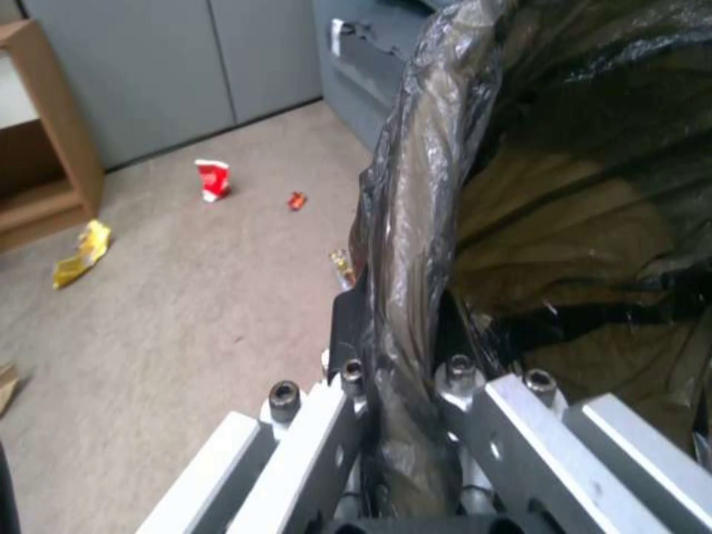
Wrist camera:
Q1. What's the distance from my viewpoint to pixel (377, 61), in cm? Roughly is fine. Format: JSON
A1. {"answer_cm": 102}

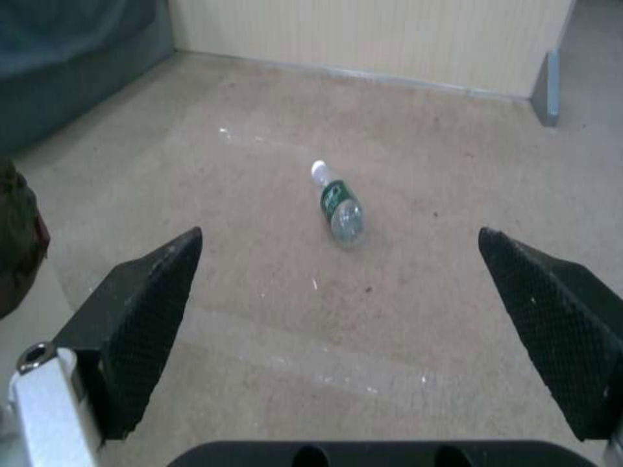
Q2. What's the distance from my viewpoint to pixel (156, 27), in cm? Roughly is fine. Format: JSON
A2. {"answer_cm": 108}

